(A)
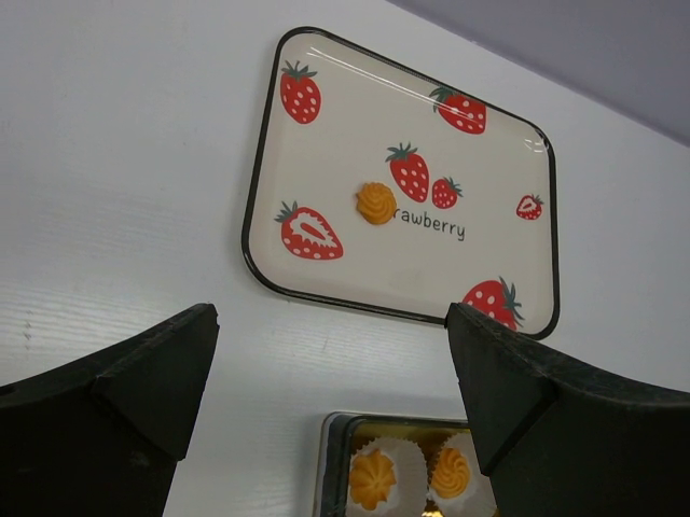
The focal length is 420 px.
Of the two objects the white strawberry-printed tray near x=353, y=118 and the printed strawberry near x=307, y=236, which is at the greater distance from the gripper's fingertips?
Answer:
white strawberry-printed tray
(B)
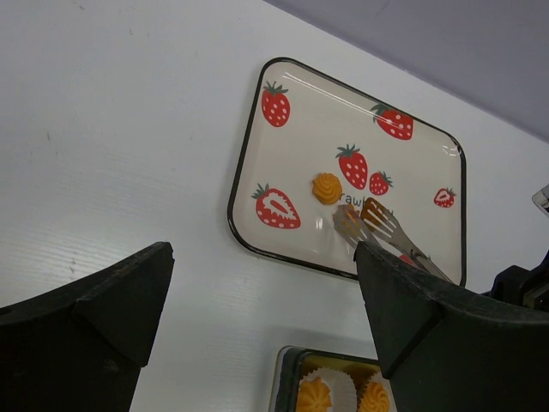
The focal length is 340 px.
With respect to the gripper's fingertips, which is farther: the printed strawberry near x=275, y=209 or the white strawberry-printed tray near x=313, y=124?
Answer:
white strawberry-printed tray
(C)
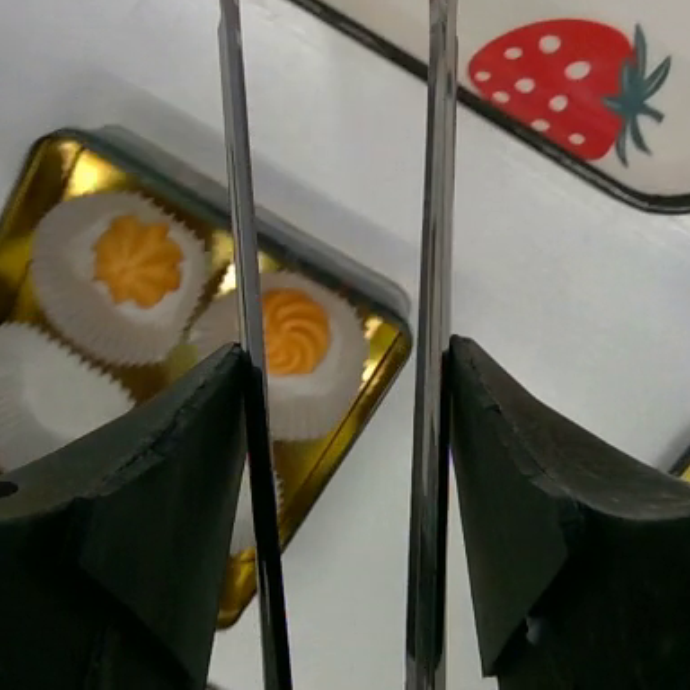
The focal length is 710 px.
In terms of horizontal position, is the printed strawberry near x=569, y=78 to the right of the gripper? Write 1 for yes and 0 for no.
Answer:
1
